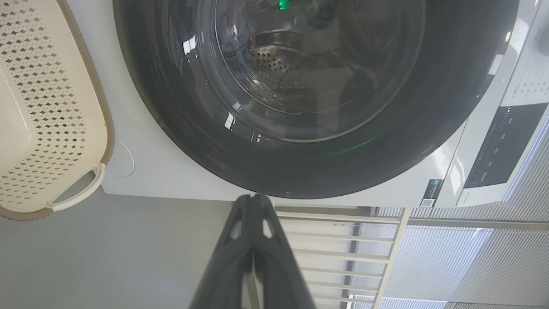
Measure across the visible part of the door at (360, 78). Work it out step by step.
Real size ≈ 44.1 cm
Endpoints: (132, 78), (484, 78)
Size in pixels = 484 − 132 = 352 px
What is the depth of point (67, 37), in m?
0.384
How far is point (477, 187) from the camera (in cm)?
43.5
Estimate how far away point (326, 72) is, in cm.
41.1
